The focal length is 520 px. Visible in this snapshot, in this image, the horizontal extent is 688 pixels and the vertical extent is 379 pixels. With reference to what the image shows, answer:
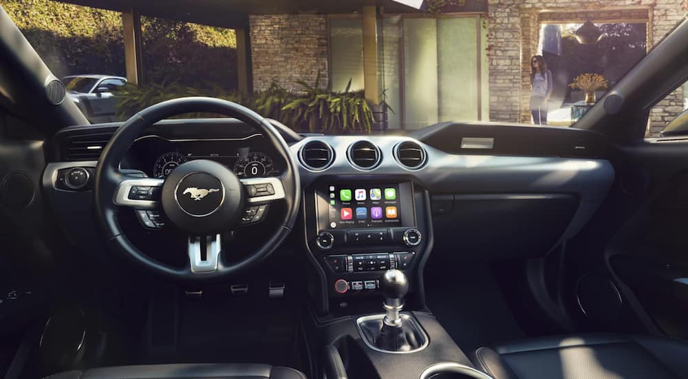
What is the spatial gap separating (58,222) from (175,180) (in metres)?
0.71

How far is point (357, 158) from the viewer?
1.91m

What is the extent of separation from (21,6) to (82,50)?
2060 millimetres

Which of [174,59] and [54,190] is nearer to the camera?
[54,190]

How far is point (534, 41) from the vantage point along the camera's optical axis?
33.9ft

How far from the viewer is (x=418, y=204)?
195 centimetres

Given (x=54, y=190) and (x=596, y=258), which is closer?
(x=54, y=190)

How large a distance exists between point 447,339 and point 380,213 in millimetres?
513

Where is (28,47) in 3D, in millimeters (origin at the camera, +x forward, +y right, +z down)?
(1588, -963, -434)

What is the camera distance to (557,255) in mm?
2391

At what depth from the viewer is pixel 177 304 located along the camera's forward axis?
2270 millimetres

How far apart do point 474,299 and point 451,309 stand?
13 cm

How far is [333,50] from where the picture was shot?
9.94 metres

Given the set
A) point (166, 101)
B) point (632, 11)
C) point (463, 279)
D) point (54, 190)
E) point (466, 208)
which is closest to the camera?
point (166, 101)

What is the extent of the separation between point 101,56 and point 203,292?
869 cm

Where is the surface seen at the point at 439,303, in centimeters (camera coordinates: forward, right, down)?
(249, 46, 54)

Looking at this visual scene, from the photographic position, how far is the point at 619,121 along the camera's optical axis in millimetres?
2104

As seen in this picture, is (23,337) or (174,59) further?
(174,59)

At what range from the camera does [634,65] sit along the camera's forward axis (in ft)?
6.18

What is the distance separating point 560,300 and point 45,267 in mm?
2112

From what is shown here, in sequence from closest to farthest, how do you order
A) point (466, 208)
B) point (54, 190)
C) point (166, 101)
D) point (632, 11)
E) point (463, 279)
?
point (166, 101) < point (54, 190) < point (466, 208) < point (463, 279) < point (632, 11)

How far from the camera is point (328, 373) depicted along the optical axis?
153cm

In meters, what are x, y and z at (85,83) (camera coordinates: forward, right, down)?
(4.57, -2.27, -0.93)
